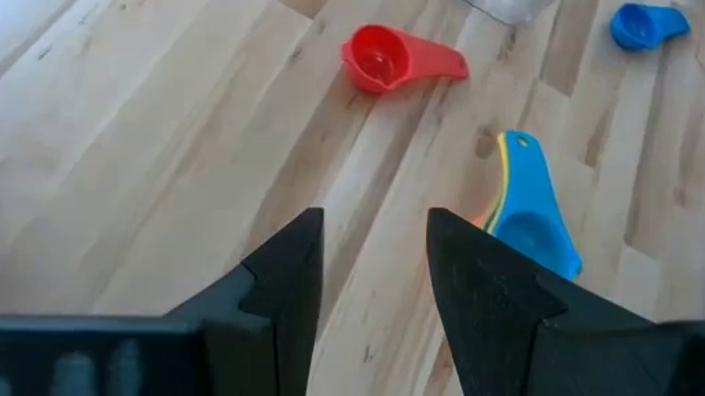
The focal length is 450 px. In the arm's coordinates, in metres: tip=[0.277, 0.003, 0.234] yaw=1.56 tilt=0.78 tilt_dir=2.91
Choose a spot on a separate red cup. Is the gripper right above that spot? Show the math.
Separate red cup: pixel (388, 58)
Going straight down, the gripper lands at: (286, 305)
Error right in the image: about 0.082 m
Error up in the image: about 0.218 m
Image right, in the arm's axes = (cos(yaw), sin(yaw)) = (cos(1.56), sin(1.56)) = (0.011, 1.000)
Image up, in the arm's axes = (-sin(yaw), cos(yaw)) = (-1.000, 0.011)
Move = error right * image right + error up * image up = 0.082 * (0.011, 1.000) + 0.218 * (-1.000, 0.011) = (-0.217, 0.084) m
New position = tip + move = (0.277, 0.003) + (-0.217, 0.084) = (0.060, 0.087) m
Length of the move = sqrt((-0.217)^2 + 0.084^2) = 0.233 m
Lined up (within 0.02 m)? 0.233 >= 0.02, so no
